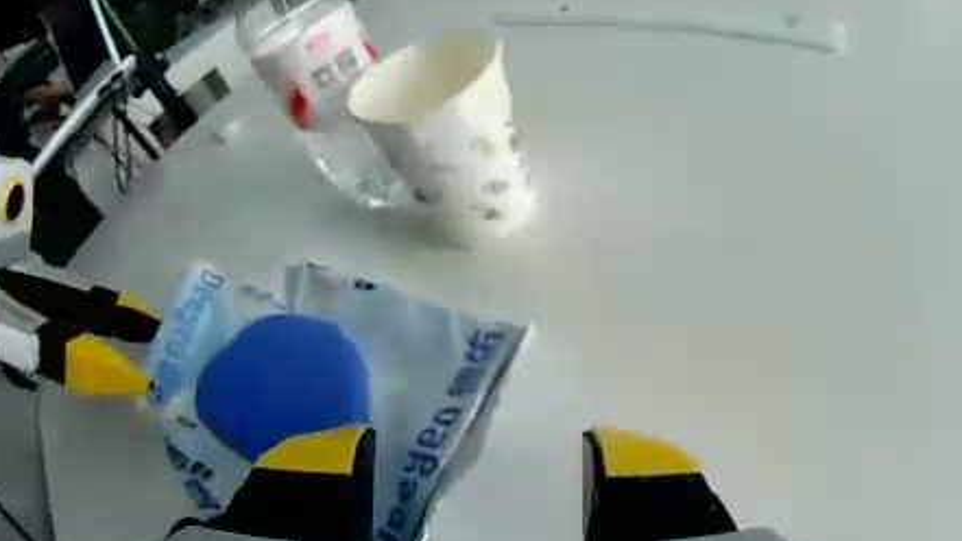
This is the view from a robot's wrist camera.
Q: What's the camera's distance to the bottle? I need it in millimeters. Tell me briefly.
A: Depth: 185mm.
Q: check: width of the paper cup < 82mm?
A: yes
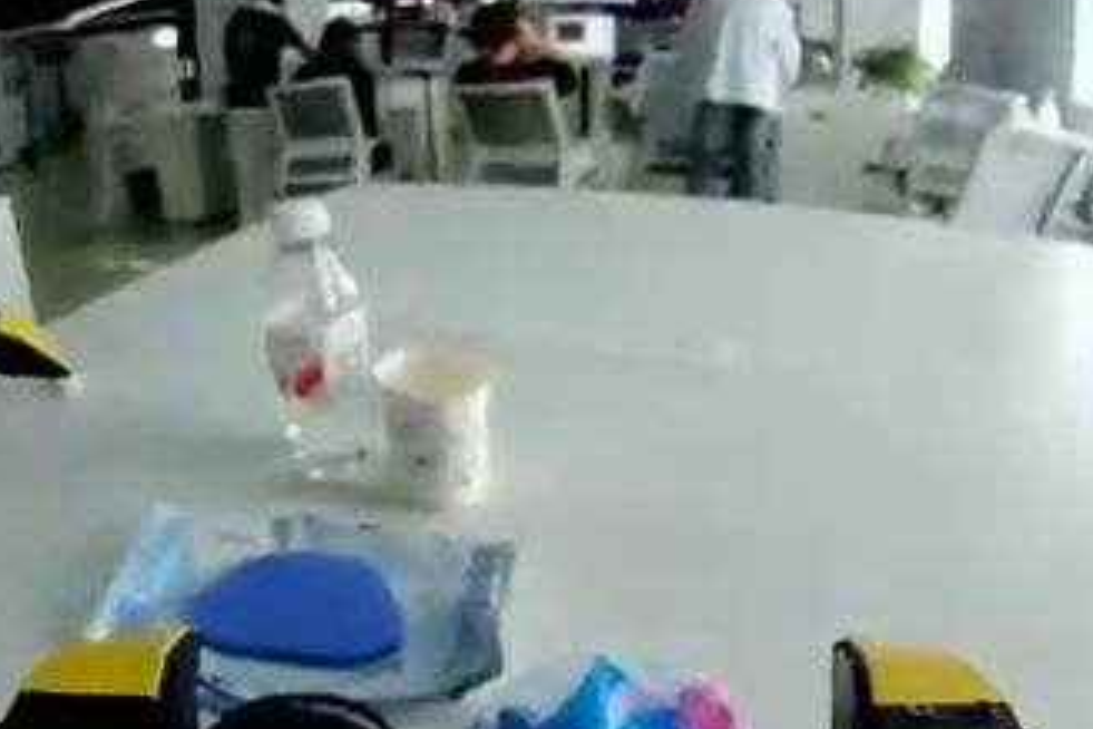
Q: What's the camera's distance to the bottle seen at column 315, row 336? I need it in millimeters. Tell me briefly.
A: Depth: 394mm.
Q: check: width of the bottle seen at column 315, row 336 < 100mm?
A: yes
